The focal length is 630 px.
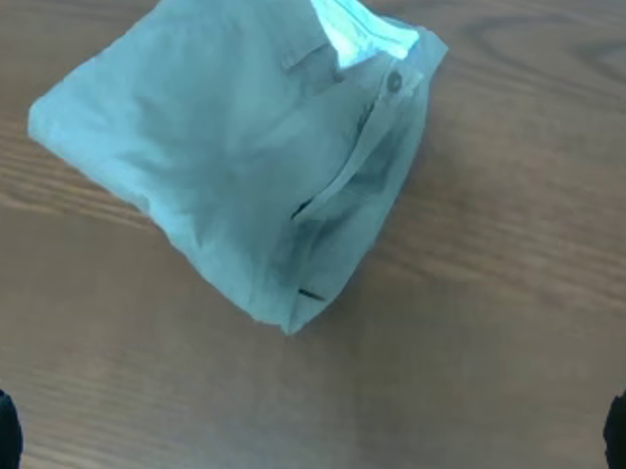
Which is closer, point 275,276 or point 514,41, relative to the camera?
point 275,276

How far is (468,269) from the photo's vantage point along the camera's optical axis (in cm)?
49.4

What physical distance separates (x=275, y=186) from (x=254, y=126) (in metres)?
0.065

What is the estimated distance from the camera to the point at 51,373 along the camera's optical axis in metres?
0.454

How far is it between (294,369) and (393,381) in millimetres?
72

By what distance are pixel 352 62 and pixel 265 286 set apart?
20.4 cm

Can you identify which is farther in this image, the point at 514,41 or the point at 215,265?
the point at 514,41

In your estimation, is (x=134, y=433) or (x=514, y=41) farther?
(x=514, y=41)

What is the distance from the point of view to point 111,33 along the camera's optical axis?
562 mm

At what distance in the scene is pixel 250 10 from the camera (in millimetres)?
521

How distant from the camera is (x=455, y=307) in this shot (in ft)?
1.584

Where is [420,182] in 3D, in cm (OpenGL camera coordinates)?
(8.9, 4.4, -52.0)

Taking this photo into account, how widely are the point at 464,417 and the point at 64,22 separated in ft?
1.581

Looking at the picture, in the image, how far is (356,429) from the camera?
0.449 meters

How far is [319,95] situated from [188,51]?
116mm

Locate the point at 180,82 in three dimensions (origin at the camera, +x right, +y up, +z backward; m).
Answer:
(-0.105, 0.122, -0.494)

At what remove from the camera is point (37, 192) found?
0.504 m

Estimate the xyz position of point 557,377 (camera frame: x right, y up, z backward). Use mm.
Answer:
(180, -105, -467)

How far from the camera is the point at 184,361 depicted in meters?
0.461

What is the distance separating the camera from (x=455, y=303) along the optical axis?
484 millimetres

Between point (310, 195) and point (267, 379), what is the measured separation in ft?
0.446
